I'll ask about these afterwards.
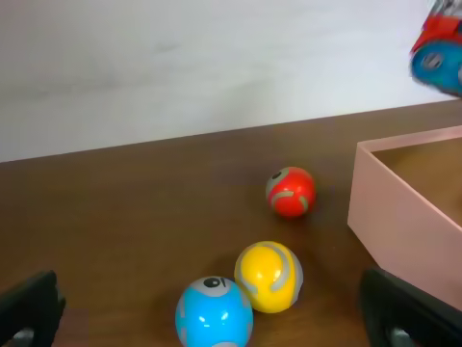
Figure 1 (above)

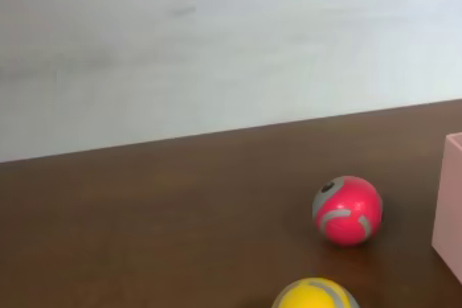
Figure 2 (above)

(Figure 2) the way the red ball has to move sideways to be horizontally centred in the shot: left.
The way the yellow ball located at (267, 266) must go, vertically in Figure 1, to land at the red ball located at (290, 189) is up.
